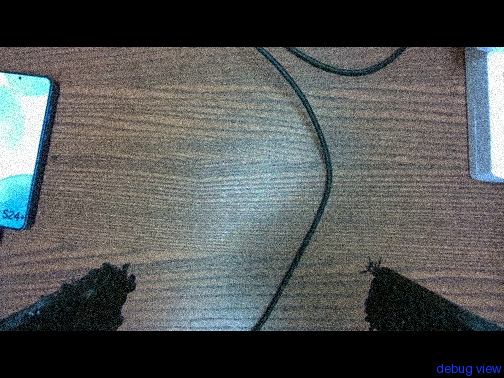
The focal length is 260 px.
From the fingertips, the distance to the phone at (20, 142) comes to 0.295 m.
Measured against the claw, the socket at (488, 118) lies right.
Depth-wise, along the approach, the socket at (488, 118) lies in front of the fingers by 0.136 m.
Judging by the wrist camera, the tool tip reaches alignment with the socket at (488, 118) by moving up.
